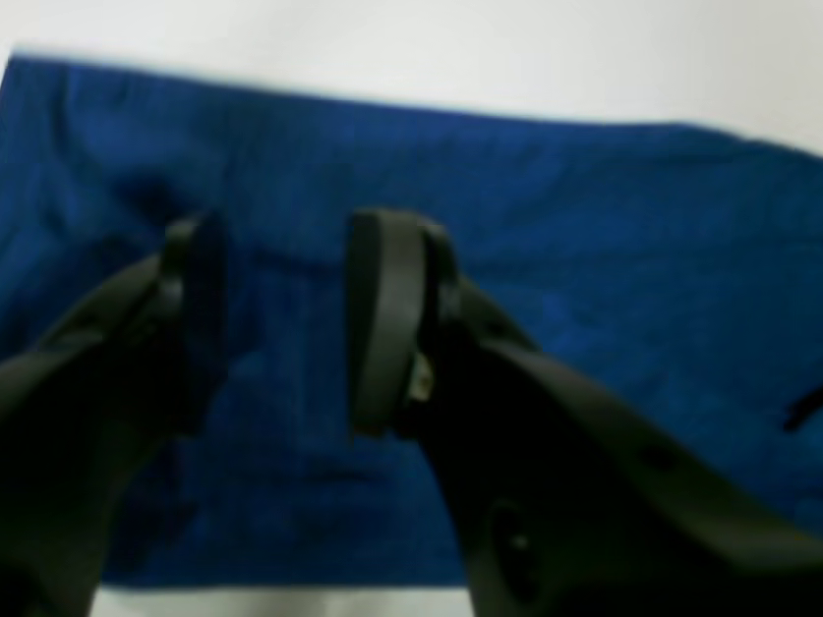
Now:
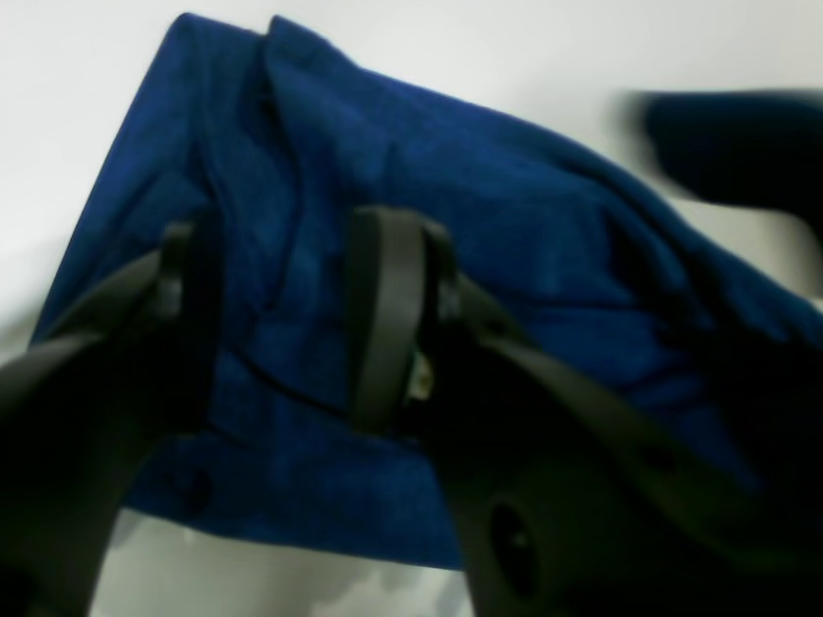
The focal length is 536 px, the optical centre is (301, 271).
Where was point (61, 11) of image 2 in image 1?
out of view
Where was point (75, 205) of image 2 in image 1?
out of view
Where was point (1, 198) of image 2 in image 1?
out of view
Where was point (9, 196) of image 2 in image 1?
out of view
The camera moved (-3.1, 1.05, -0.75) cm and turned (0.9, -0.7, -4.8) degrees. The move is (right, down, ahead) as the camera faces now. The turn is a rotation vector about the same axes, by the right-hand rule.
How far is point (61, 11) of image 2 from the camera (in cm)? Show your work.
In image 1: out of view, so can't triangulate
Depth ≈ 15.1 cm
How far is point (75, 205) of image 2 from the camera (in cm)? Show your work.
In image 1: out of view, so can't triangulate
Depth ≈ 15.7 cm
